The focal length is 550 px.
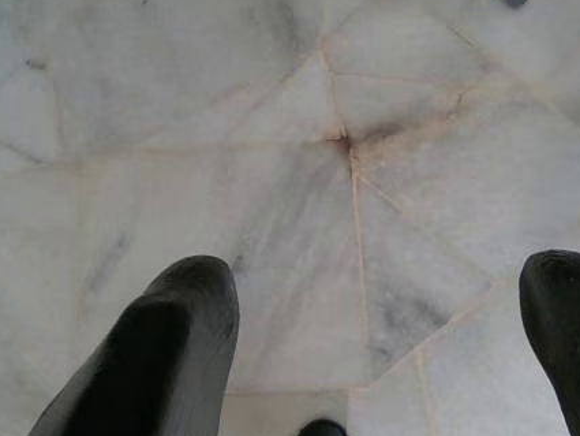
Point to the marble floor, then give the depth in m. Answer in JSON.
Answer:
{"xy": [343, 148], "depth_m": 0.729}

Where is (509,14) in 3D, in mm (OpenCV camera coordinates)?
(301, -277, 754)

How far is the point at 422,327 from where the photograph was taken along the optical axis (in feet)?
2.162

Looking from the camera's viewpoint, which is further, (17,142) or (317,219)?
(17,142)

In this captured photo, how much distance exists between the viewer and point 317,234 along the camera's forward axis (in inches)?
27.72

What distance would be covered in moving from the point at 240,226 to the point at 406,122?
0.255m

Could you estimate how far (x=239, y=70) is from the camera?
0.781 m

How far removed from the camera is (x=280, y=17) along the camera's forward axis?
31.32 inches

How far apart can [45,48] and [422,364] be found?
708 mm

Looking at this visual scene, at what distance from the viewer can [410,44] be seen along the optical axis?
0.755 metres

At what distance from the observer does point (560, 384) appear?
0.085 metres

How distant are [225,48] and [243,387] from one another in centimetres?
46.2

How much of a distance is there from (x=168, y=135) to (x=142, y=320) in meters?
0.721

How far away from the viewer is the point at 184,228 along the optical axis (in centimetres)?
72.9

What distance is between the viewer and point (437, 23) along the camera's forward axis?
75.9cm

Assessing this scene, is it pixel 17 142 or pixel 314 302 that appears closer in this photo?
pixel 314 302

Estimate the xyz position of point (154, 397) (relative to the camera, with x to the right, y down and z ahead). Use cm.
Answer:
(-1.5, 1.9, 6.0)

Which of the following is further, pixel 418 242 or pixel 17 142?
pixel 17 142
